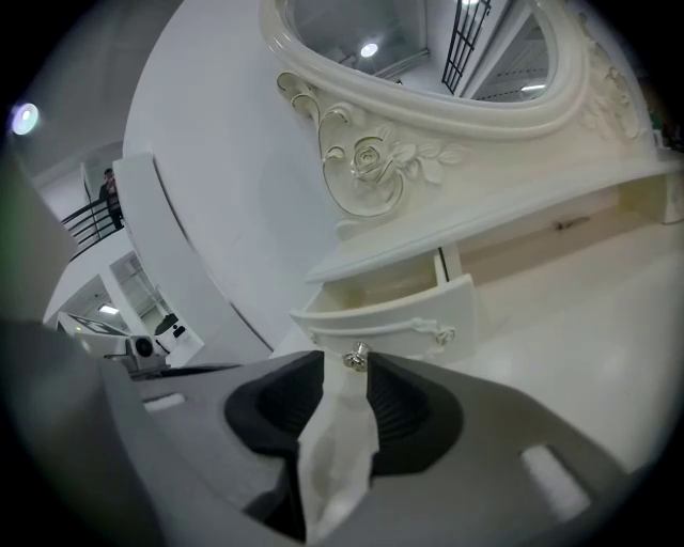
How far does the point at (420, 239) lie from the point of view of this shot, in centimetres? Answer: Roughly 12.4 centimetres from the viewpoint.
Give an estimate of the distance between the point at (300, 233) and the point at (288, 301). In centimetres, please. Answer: Approximately 27.7 centimetres.
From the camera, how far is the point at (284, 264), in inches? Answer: That's 17.8 inches.
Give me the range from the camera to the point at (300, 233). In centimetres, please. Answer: Maybe 37.4 centimetres.
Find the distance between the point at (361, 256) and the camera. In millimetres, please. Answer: Somewhere near 160 millimetres.
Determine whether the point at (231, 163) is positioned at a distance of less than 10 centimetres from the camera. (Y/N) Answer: N.
